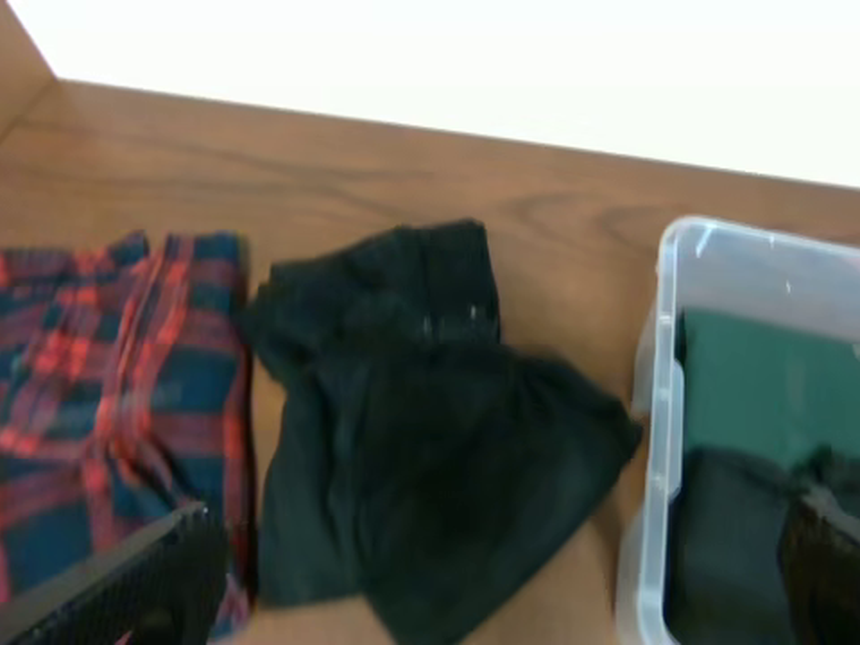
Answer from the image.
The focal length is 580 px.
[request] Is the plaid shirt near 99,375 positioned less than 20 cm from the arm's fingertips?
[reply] No.
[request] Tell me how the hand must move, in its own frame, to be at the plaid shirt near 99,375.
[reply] Left: 27.7 cm / down: 14.0 cm / forward: 27.9 cm.
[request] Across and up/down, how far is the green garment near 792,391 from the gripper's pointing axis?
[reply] Right: 20.9 cm / down: 14.6 cm.
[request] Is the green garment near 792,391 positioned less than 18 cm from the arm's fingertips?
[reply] No.
